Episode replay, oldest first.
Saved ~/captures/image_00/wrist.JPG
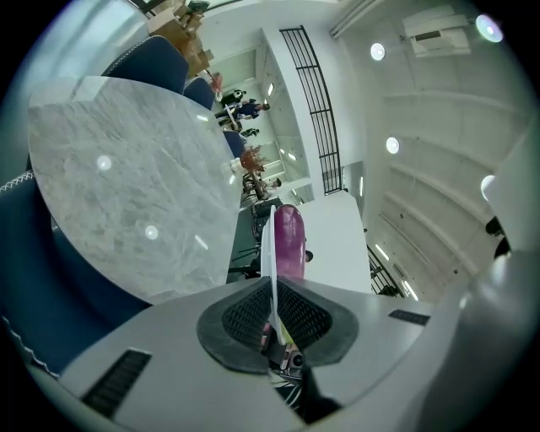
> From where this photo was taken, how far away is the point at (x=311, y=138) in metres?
3.71 m from the camera.
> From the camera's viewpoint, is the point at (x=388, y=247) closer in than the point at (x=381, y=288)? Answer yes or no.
no
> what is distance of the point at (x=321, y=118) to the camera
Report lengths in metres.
Maybe 3.41 m.
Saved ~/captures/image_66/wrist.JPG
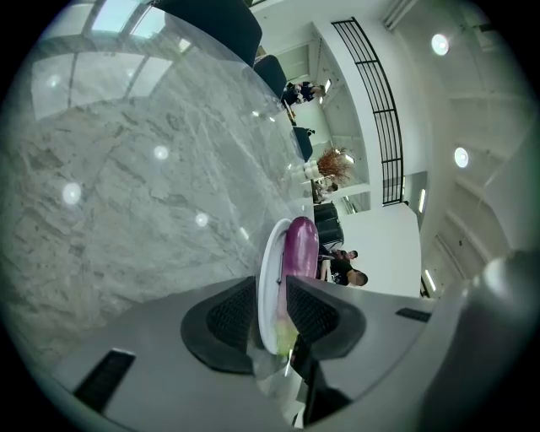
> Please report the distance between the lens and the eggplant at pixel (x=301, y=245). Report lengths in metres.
The camera is 0.16 m from the eggplant at pixel (x=301, y=245).
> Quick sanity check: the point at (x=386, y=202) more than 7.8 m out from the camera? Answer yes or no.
no
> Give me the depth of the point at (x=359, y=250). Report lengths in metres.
About 2.82 m from the camera.
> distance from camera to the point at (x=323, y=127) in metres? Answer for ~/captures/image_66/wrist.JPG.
About 5.78 m.
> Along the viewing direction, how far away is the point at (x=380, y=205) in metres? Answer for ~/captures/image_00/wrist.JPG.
5.46 m, roughly.
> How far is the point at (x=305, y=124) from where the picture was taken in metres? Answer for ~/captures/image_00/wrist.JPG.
Depth: 3.45 m.
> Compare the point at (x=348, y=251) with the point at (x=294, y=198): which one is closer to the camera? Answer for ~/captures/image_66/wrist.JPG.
The point at (x=294, y=198) sits closer.
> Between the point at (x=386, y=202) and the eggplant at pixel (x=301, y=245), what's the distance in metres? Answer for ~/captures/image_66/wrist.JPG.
Around 5.31 m.
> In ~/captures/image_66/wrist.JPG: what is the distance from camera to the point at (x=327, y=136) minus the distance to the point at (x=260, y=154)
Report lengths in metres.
5.81 m, approximately.
